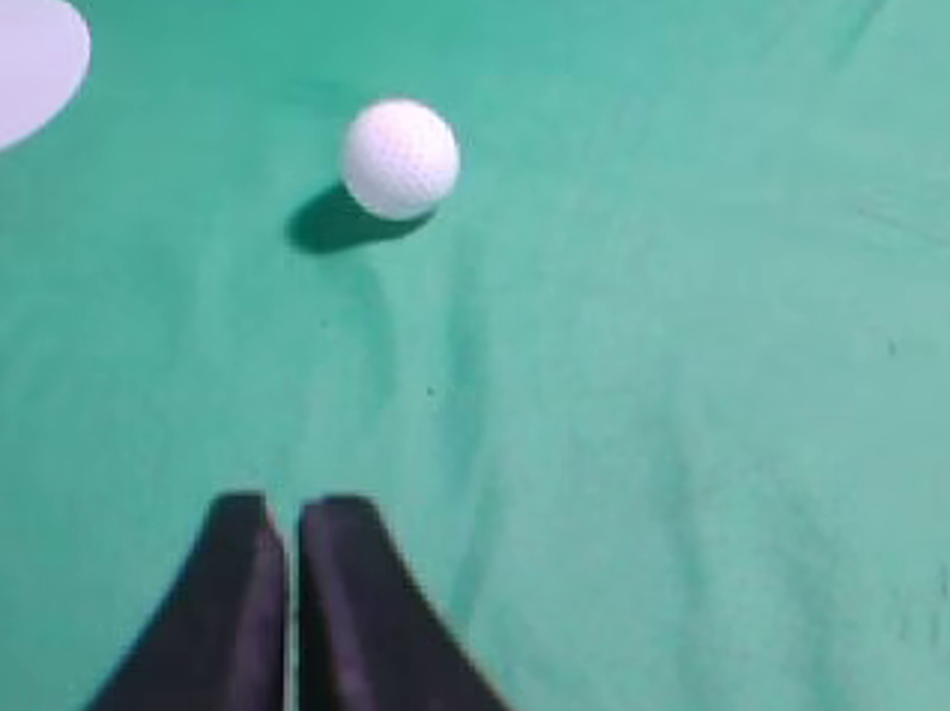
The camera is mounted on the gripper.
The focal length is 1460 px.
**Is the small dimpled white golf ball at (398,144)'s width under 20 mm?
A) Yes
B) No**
B

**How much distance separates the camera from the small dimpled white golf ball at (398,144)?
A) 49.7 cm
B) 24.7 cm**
A

